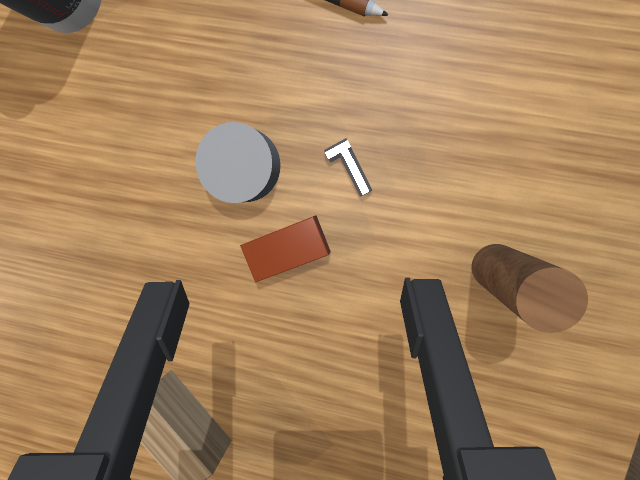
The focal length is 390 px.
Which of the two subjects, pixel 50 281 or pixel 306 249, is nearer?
pixel 306 249

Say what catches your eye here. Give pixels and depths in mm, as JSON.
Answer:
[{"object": "hex key", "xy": [349, 164], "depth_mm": 239}, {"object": "cylinder", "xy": [237, 163], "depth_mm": 234}, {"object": "block", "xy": [285, 249], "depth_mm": 244}]

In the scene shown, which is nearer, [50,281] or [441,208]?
[441,208]

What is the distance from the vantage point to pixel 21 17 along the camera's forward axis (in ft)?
0.864

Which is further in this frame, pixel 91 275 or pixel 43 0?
pixel 91 275

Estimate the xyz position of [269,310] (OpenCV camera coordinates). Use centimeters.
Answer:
(-3.5, 4.8, 26.6)

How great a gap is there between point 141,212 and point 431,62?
21.4cm

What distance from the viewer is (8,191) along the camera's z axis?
0.281 metres

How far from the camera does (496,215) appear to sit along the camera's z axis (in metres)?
0.239

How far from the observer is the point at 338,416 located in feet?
0.882

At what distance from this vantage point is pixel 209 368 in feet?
0.910

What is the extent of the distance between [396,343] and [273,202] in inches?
4.89

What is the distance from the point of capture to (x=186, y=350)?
0.278 meters

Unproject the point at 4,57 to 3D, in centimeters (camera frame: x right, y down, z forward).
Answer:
(-21.9, -12.7, 26.9)

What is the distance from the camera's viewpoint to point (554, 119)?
8.99 inches

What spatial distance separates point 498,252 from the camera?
0.713 feet

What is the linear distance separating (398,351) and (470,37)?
7.85 inches

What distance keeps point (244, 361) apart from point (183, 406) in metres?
0.050
